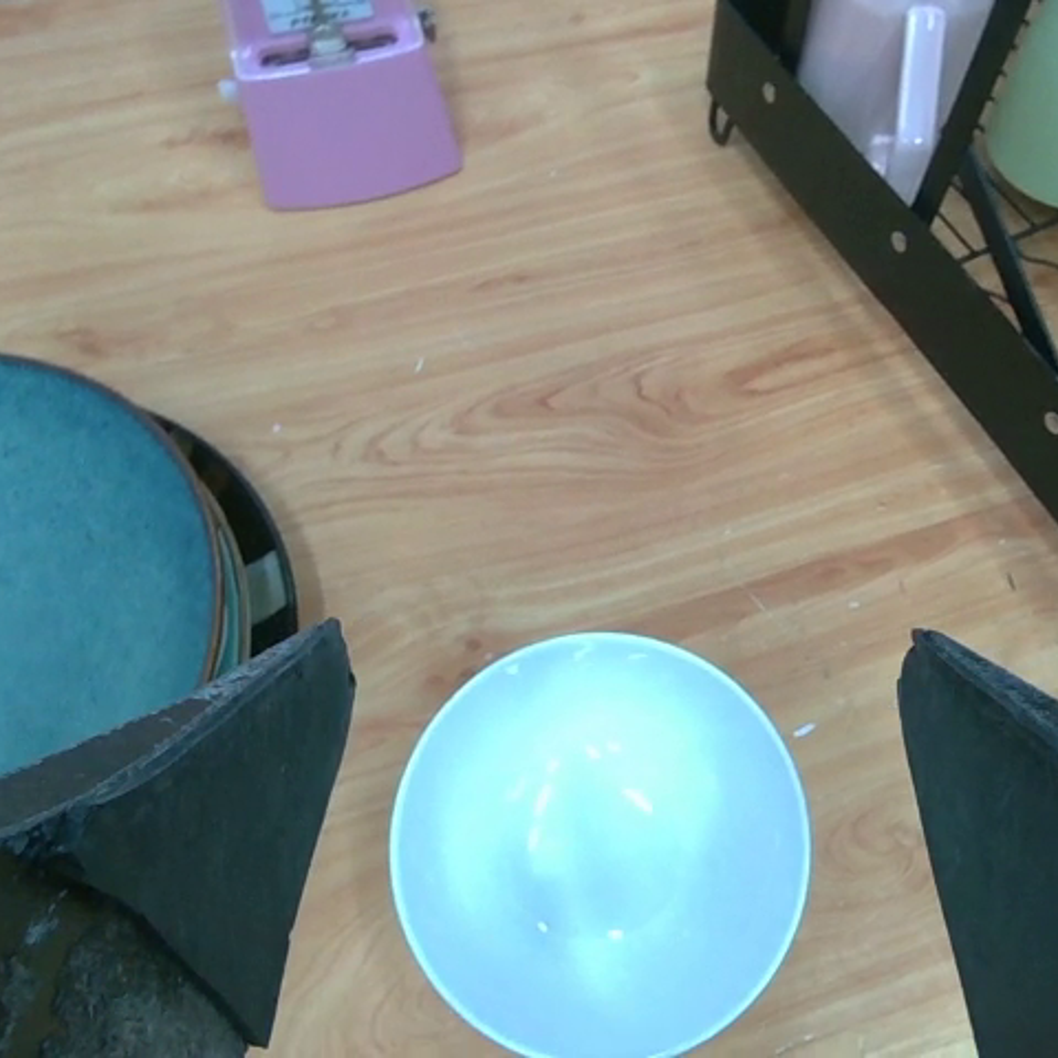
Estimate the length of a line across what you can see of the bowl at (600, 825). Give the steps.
Actual size ≈ 11.6 cm
Edge pixels: (391, 845), (810, 845)
Size in pixels = 810 - 391 = 419 px
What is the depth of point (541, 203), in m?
0.45
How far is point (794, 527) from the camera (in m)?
0.38
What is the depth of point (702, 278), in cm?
43.4
